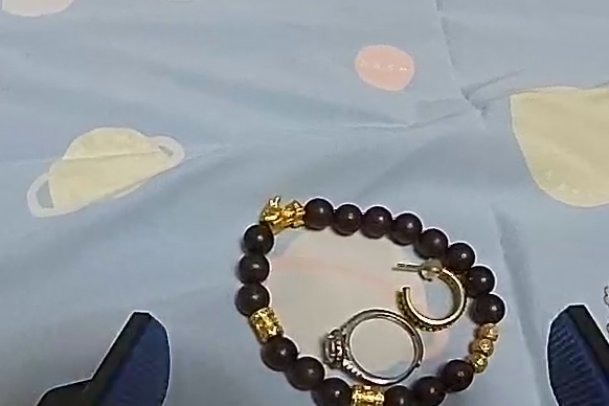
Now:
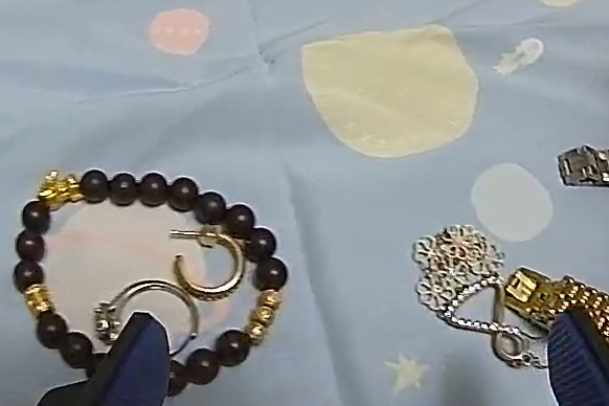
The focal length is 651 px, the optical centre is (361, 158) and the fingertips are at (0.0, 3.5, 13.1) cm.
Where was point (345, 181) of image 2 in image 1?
[547, 227]
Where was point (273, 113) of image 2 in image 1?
[487, 158]
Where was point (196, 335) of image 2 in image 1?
[420, 363]
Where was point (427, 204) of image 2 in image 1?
out of view
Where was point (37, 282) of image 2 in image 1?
[263, 305]
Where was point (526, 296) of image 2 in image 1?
out of view
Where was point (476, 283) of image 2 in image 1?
out of view
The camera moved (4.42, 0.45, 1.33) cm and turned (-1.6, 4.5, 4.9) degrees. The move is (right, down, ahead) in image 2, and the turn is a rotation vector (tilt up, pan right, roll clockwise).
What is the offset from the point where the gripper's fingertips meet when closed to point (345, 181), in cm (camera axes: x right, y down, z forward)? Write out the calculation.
In image 1: (547, 227)
Lens distortion: small
With the camera's turn undone = (547, 227) rotated by (1.6, -4.5, -4.9) degrees = (497, 194)
Parallax in x = 497 − 345 = 152 px
Pixels from centre = 497 − 361 = 136 px
Depth = (focal length × move right − pixels from centre × move ahead) ÷ parallax = (651 × 4.42 − 136 × 1.33) ÷ 152 = (2877.42 − 180.88) ÷ 152 = 2696.54 ÷ 152 = 17.7 cm
Right of the camera = (x − centre x) × depth ÷ focal length = (345 − 361) × 17.7 ÷ 651 = -0.4 cm
Down from the camera = (y − centre y) × depth ÷ focal length = (181 − 158) × 17.7 ÷ 651 = 0.6 cm
From the fingertips = (right, down, depth) − fingertips = (-0.4, 0.6, 17.7) − (0.0, 3.5, 13.1) = (-0.4, -2.9, 4.6) cm
Between the fingers? no
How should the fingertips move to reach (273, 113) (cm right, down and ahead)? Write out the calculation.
In image 1: (487, 158)
Lens distortion: small
With the camera's turn undone = (487, 158) rotated by (1.6, -4.5, -4.9) degrees = (434, 131)
Parallax in x = 434 − 273 = 161 px
Pixels from centre = 434 − 361 = 73 px
Depth = (focal length × move right − pixels from centre × move ahead) ÷ parallax = (651 × 4.42 − 73 × 1.33) ÷ 161 = (2877.42 − 97.09) ÷ 161 = 2780.33 ÷ 161 = 17.3 cm
Right of the camera = (x − centre x) × depth ÷ focal length = (273 − 361) × 17.3 ÷ 651 = -2.3 cm
Down from the camera = (y − centre y) × depth ÷ focal length = (113 − 158) × 17.3 ÷ 651 = -1.2 cm
From the fingertips = (right, down, depth) − fingertips = (-2.3, -1.2, 17.3) − (0.0, 3.5, 13.1) = (-2.3, -4.7, 4.2) cm
Between the fingers? no
